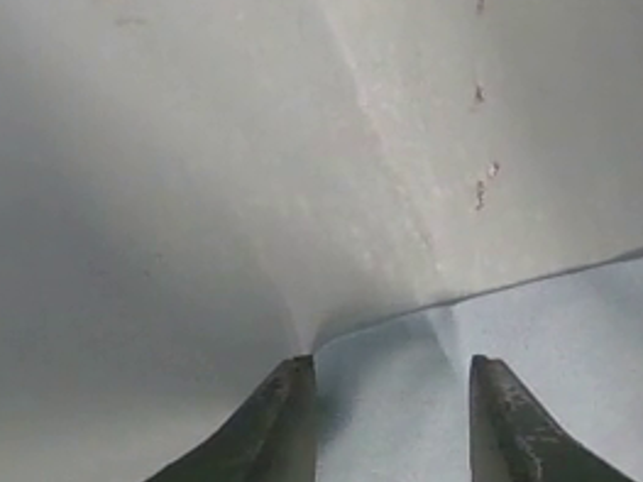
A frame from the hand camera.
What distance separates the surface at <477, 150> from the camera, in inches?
6.1 inches.
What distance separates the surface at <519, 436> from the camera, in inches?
4.1 inches.
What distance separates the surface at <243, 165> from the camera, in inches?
5.7 inches.
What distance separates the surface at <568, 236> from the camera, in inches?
6.4 inches.
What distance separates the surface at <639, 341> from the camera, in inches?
6.6 inches.
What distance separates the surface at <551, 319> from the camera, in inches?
6.4 inches.
